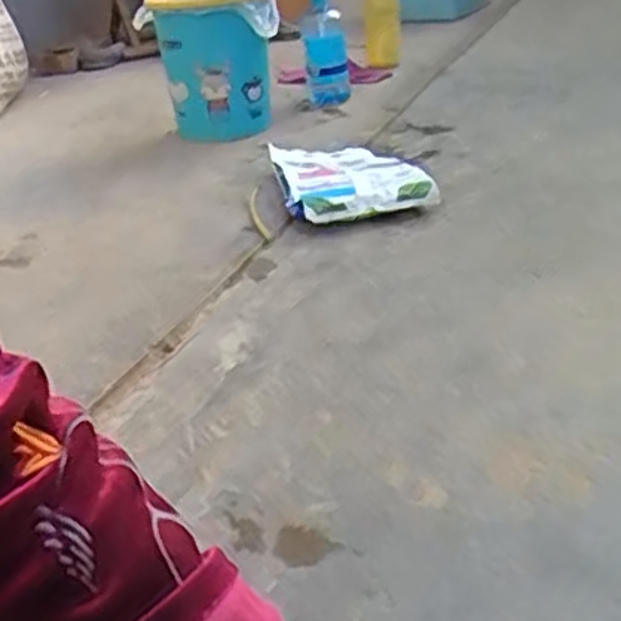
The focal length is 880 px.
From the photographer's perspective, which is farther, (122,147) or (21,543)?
(122,147)

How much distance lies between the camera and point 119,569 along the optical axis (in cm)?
27.7

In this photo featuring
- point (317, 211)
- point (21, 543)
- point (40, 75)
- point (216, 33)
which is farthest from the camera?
point (40, 75)

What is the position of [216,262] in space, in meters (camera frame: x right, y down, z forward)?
(-0.128, -0.066, 1.186)

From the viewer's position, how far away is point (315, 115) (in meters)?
1.988

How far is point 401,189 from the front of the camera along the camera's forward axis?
1.342m

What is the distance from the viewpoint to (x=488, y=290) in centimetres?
107.1

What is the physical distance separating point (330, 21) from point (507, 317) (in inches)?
45.60

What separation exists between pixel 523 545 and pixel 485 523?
0.114 ft

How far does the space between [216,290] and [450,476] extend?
0.497 meters

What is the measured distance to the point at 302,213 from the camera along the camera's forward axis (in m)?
1.324

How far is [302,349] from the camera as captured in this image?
3.274 feet

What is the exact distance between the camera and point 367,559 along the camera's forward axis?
68.1 centimetres

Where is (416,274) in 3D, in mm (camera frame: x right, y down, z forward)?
(138, -48, 1143)

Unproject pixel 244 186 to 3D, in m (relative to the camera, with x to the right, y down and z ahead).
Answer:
(-0.114, -0.214, 1.505)

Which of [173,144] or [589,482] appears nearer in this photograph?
[589,482]

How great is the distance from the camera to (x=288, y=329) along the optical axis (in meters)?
1.039

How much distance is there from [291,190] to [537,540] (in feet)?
2.662

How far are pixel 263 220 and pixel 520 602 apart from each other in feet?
2.636

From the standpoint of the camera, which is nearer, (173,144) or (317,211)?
(317,211)

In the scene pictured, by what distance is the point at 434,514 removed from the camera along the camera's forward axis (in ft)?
2.363

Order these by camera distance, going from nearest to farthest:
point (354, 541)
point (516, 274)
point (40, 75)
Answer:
1. point (354, 541)
2. point (516, 274)
3. point (40, 75)

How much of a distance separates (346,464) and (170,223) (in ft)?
2.157
